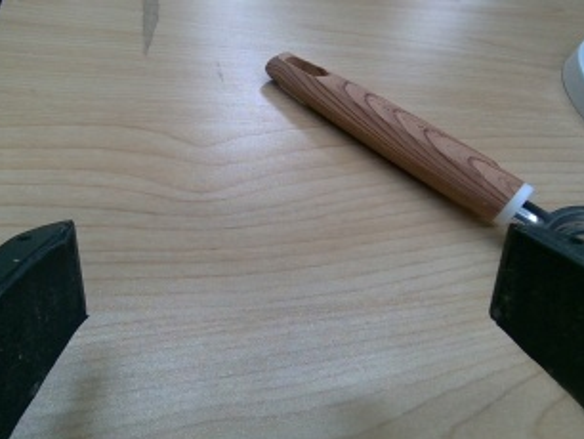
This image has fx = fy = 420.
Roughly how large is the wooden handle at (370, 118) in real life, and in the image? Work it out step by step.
Actual span: about 12.0 cm
Opposite edges: (273, 58), (517, 208)
Span in pixels = sqrt((517 - 273)^2 + (208 - 58)^2) = 286 px
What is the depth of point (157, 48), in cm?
20.5
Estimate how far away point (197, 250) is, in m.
0.136
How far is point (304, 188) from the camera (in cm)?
16.1
